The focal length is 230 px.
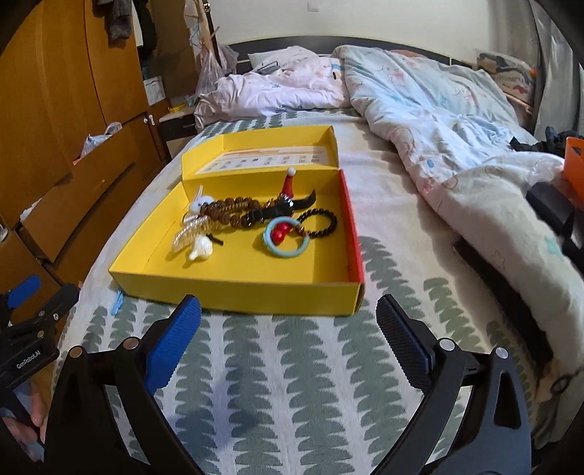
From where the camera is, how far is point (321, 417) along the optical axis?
16.6cm

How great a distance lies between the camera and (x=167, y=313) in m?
0.27

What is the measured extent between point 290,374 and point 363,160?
0.46 m

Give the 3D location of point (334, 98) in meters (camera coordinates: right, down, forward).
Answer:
(0.187, -0.606, 0.847)

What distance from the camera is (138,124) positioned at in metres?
1.17

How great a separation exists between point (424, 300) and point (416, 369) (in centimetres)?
21.2

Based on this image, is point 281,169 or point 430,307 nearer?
point 430,307

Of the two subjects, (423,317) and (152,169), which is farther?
(152,169)

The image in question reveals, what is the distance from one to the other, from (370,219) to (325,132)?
0.35 meters

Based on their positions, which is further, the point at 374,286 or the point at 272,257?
the point at 272,257

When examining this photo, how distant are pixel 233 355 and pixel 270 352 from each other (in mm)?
42

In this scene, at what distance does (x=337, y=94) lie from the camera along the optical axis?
854 millimetres

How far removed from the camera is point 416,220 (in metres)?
0.35

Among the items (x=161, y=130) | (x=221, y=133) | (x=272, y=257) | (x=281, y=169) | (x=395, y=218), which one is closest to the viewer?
(x=272, y=257)

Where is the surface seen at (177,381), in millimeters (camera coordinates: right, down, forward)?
(-131, 167, 198)

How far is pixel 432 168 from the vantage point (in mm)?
376

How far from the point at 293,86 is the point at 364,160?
66.9 centimetres

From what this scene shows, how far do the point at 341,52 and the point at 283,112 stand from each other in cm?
58.7

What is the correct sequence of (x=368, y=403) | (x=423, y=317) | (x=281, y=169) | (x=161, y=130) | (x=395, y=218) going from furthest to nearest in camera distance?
1. (x=161, y=130)
2. (x=281, y=169)
3. (x=395, y=218)
4. (x=423, y=317)
5. (x=368, y=403)

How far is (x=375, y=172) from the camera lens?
46.1 centimetres

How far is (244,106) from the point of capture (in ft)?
2.65

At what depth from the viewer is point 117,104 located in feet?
2.98

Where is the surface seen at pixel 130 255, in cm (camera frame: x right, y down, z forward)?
(-25.1, 2.9, 28.7)
